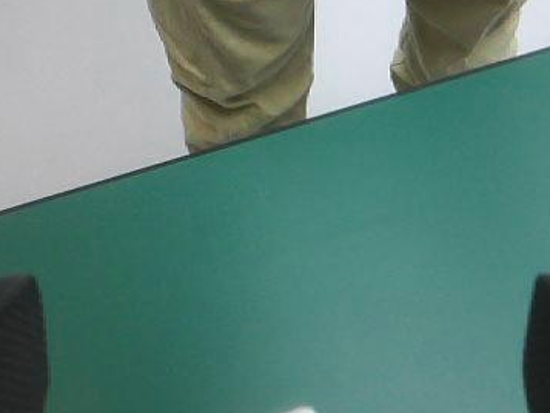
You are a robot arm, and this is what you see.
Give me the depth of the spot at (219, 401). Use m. 0.262m
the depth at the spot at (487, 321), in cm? 25.8cm
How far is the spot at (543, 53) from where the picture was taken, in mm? 317mm
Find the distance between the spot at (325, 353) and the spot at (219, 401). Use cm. 3.9cm
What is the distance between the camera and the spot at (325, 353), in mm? 263mm
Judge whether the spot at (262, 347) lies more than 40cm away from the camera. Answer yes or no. no
